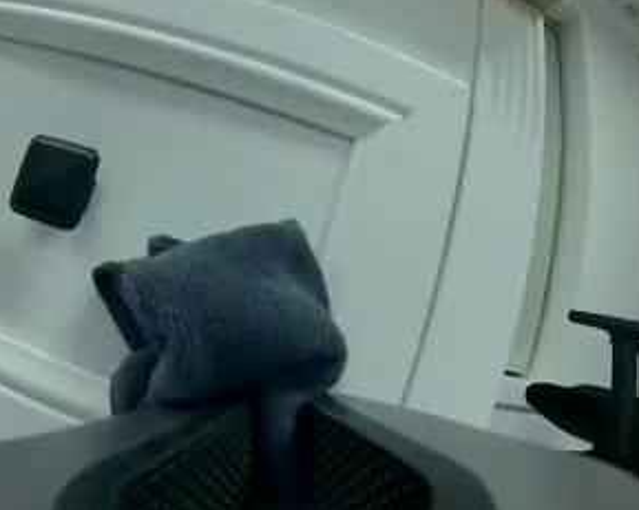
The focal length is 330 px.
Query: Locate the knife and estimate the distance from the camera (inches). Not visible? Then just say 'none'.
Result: none
Query: Judge whether the cloth near (224, 303) lies more than 3 inches away from the camera. (yes/no)
Not visible? Then just say 'none'.
Result: yes
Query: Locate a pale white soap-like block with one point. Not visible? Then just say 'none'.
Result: none
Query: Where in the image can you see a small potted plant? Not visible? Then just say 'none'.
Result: none
